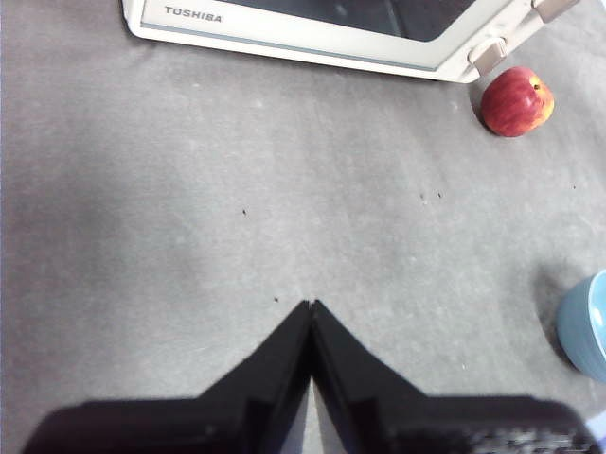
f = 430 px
If this photo were rotated 180 degrees, would the apple end up left of centre?
(a) no
(b) yes
b
To come at the apple from its side facing away from the gripper, should you approach it from its left or right, in the camera's view?
(a) left
(b) right
b
If the blue bowl at <581, 312> were slid straight up to the top edge of the photo, would it still be in the left half?
(a) yes
(b) no
b
